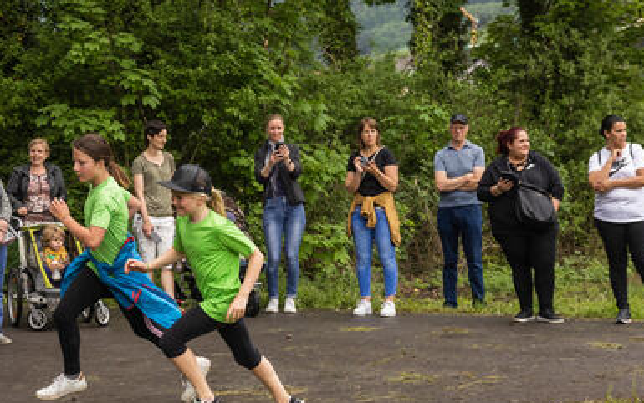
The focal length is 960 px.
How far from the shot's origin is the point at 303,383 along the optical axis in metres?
7.52

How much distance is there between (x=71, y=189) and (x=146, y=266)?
8423mm

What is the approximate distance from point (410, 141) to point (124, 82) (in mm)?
7317

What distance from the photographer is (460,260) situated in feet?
57.1

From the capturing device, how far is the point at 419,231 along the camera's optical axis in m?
17.4

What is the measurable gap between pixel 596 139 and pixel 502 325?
10.9m

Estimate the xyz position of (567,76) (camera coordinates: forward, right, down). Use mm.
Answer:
(20473, 5152, -2646)

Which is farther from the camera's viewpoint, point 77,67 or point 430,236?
point 430,236

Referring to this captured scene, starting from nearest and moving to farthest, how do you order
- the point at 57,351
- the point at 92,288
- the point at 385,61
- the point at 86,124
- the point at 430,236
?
the point at 92,288, the point at 57,351, the point at 86,124, the point at 430,236, the point at 385,61

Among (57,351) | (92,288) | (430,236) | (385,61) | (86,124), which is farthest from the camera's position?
(385,61)

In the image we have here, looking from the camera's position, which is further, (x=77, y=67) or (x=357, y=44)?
(x=357, y=44)

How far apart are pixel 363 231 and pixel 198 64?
434 cm

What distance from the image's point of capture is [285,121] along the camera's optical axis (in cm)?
1428

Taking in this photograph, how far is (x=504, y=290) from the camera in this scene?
49.7 ft

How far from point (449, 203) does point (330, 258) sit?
3295 millimetres

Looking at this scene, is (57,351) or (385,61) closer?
(57,351)

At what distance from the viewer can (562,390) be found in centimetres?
703

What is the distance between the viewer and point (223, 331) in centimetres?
602

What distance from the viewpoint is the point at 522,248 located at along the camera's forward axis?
33.6 ft

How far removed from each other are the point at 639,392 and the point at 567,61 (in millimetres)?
14986

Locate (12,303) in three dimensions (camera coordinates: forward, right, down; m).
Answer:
(11.08, -3.63, 1.20)

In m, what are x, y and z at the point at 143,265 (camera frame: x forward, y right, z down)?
(6.36, -1.20, 0.43)

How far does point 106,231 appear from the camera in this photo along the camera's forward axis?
21.3 ft
